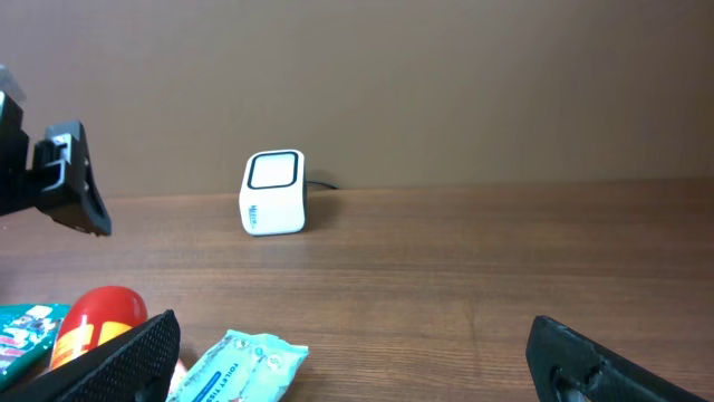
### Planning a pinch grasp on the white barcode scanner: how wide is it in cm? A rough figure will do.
9 cm

